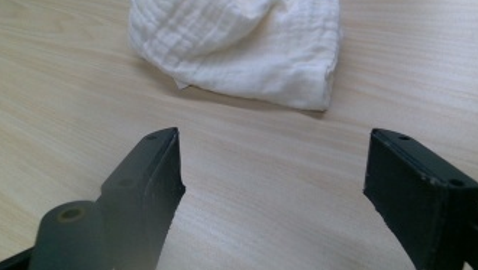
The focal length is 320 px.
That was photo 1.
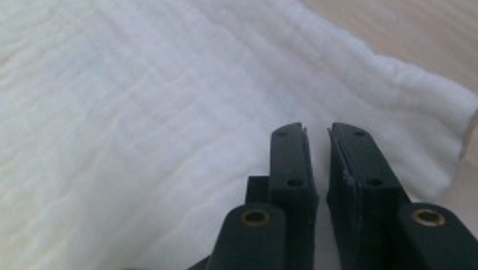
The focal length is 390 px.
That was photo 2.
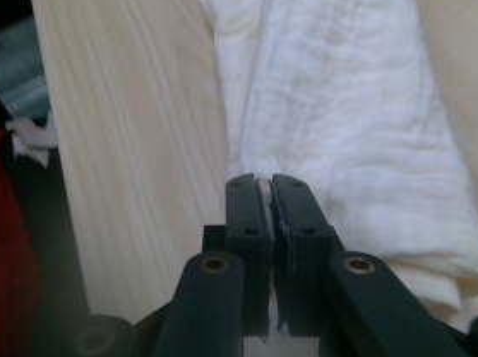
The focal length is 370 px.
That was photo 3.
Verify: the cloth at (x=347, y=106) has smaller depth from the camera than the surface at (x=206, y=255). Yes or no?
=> No
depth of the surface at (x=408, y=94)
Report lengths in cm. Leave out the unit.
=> 11.8
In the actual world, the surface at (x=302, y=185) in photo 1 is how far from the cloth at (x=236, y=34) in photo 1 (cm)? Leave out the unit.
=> 10.6
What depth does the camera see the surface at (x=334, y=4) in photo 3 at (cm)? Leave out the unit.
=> 15.6
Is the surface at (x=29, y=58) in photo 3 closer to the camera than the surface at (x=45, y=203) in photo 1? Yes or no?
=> No
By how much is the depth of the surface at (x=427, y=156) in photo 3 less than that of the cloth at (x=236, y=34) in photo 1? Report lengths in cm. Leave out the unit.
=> 9.5
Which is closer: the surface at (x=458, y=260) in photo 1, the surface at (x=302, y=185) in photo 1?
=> surface at (x=458, y=260) in photo 1
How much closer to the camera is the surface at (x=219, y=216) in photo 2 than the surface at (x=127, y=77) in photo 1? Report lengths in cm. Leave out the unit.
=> 12.4
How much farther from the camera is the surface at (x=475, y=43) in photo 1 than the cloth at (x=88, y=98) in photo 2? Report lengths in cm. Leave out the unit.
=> 6.0
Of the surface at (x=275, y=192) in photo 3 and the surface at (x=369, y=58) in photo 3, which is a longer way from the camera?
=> surface at (x=369, y=58) in photo 3
